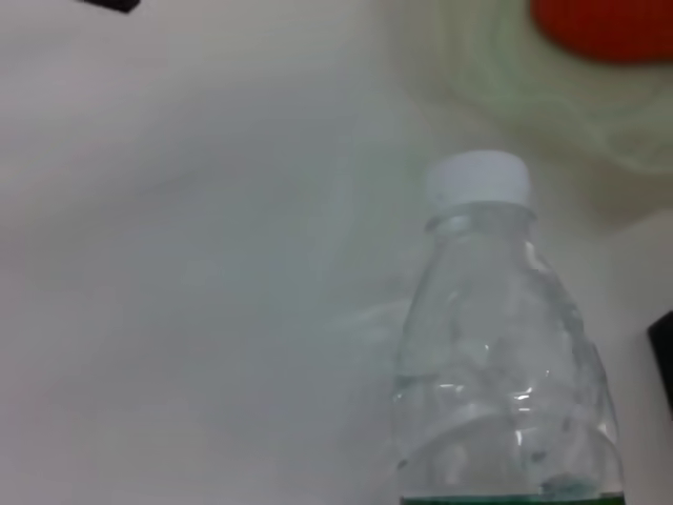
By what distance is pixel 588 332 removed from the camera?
0.26 meters

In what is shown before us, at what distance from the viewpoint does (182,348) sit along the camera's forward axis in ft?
0.79

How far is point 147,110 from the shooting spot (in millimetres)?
288

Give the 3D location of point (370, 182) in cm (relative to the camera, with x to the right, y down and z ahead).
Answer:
(1.2, -3.1, 27.9)

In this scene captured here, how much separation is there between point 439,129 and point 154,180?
0.13 m

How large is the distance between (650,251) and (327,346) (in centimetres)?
14.4

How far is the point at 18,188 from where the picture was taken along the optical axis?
267 mm

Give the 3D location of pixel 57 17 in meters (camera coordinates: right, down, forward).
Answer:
(-0.137, -0.113, 0.307)

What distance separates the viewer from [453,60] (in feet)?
1.01

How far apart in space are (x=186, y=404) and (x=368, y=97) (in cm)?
16.0

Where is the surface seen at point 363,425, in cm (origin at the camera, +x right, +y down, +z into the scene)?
(0.7, 6.3, 23.3)

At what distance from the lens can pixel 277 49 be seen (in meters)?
0.31

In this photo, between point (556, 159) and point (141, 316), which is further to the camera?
point (556, 159)

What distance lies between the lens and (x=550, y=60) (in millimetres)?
308

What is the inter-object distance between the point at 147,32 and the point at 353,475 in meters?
0.22

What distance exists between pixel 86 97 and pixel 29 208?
0.06m

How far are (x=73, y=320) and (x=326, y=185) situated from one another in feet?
0.38

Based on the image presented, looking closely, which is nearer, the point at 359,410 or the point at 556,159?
the point at 359,410

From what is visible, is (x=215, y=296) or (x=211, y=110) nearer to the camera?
(x=215, y=296)

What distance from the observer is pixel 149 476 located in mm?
222

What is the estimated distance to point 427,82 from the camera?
30.5 centimetres
